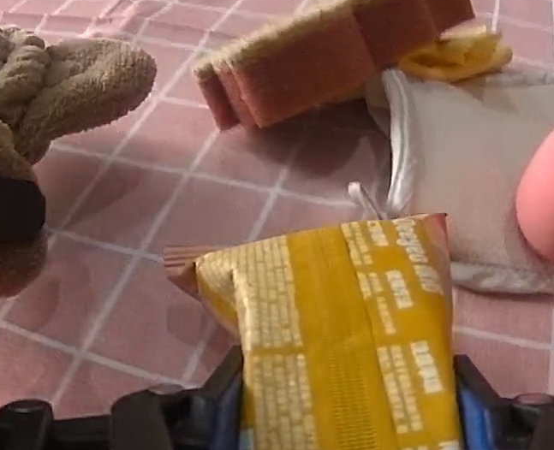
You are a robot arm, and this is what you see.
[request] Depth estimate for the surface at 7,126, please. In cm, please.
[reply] 20.5 centimetres
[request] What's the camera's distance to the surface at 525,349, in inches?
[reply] 7.9 inches
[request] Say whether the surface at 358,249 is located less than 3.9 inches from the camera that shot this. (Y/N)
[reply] N
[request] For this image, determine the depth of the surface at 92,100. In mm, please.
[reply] 222 millimetres
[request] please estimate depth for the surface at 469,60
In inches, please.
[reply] 11.2 inches
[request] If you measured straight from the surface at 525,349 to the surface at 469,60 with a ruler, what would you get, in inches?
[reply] 5.7 inches
